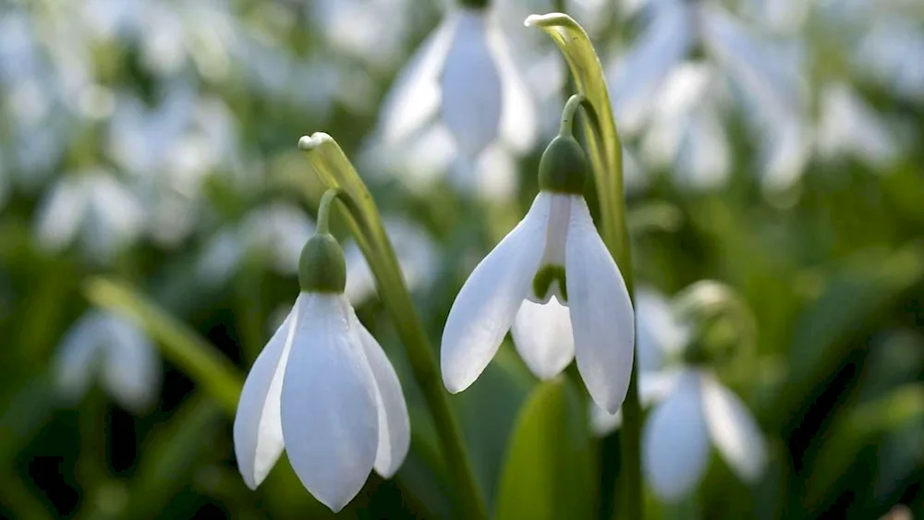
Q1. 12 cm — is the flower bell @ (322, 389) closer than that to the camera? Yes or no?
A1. no

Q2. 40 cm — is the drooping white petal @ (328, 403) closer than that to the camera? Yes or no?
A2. yes

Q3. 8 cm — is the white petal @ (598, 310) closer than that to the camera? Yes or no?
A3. no

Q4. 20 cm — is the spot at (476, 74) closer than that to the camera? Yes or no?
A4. no

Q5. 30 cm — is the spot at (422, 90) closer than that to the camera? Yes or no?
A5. yes

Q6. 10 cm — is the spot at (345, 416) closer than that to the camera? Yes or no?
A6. no

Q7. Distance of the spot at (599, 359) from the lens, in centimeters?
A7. Looks like 18.6 cm.

